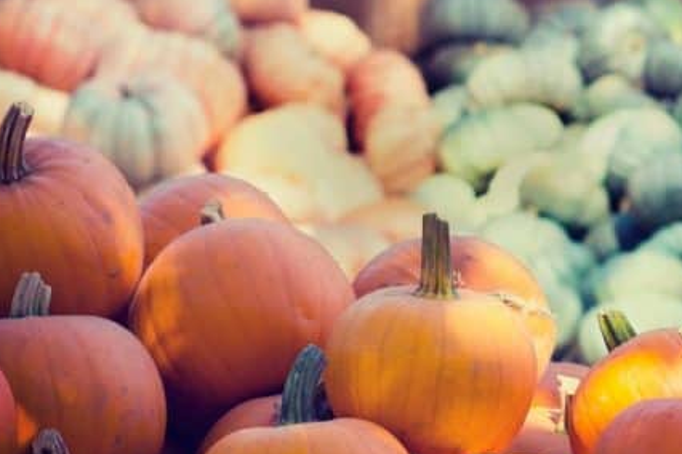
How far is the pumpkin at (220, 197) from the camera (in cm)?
252.5
